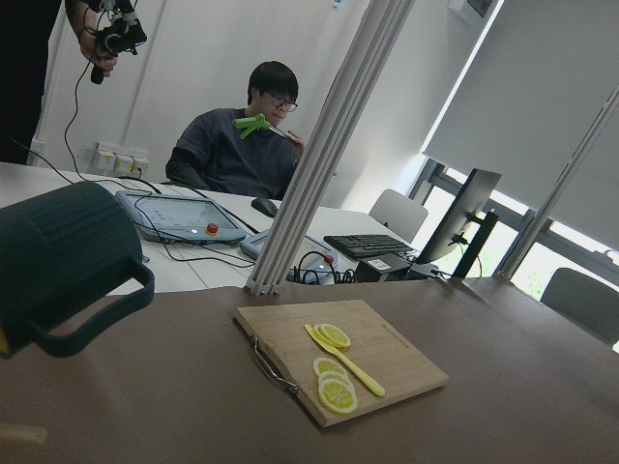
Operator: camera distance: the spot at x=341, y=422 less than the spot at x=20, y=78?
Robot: Yes.
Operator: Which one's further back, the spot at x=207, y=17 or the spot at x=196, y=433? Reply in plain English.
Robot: Checking the spot at x=207, y=17 against the spot at x=196, y=433, the farther from the camera turns out to be the spot at x=207, y=17.
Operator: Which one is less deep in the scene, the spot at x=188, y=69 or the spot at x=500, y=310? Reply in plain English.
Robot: In this photo, of the spot at x=188, y=69 and the spot at x=500, y=310, the one closer to the camera is the spot at x=500, y=310.
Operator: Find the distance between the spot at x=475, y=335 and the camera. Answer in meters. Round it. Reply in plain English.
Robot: The distance from the camera to the spot at x=475, y=335 comes out to 1.1 m.
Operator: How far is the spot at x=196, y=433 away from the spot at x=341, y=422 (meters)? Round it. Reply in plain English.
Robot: The spot at x=196, y=433 and the spot at x=341, y=422 are 0.2 m apart.
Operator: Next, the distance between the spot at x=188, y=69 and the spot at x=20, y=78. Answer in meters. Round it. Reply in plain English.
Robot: The actual distance between the spot at x=188, y=69 and the spot at x=20, y=78 is close to 1.4 m.
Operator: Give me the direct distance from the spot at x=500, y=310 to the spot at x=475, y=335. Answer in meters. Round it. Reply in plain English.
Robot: The estimated distance from the spot at x=475, y=335 to the spot at x=500, y=310 is 0.3 m.
